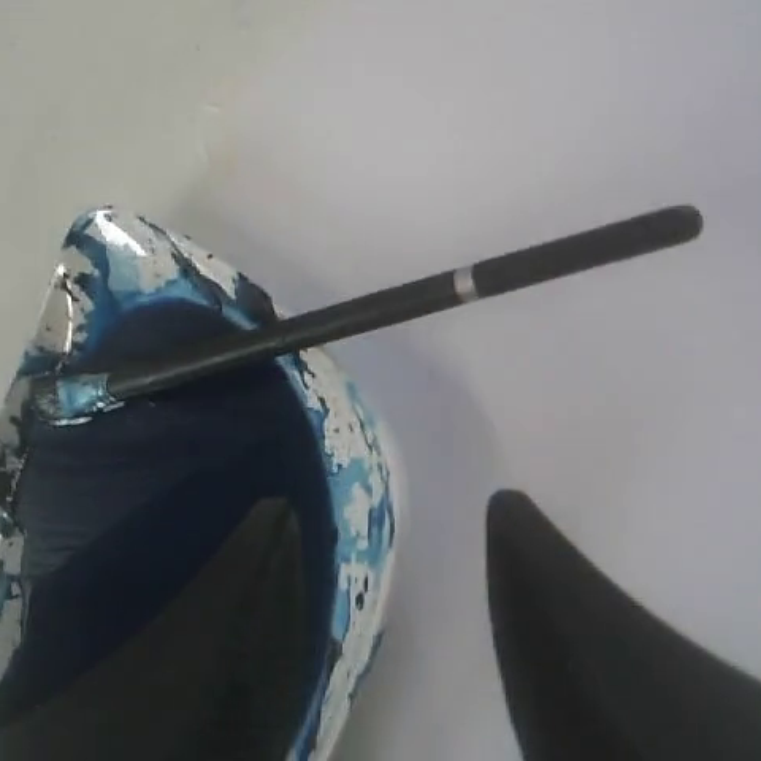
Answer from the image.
Which vertical line of a 3x3 composition grid lies closer to the brush near [62, 397]: left or right? Answer: left
If you faced the camera, which of your ears, right or left, would be nearer to the paint dish near [89, 523]? Answer: right
